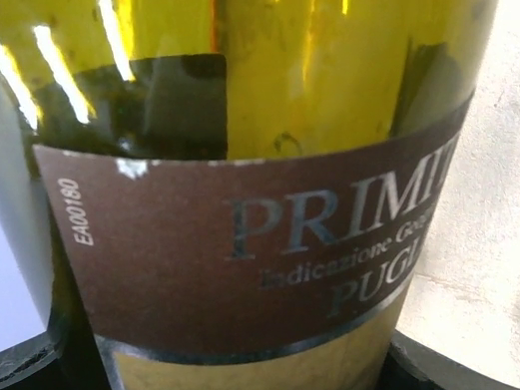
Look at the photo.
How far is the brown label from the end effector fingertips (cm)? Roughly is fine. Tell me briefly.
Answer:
10 centimeters away.
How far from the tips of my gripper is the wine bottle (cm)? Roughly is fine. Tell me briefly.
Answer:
11 centimeters from the fingertips.
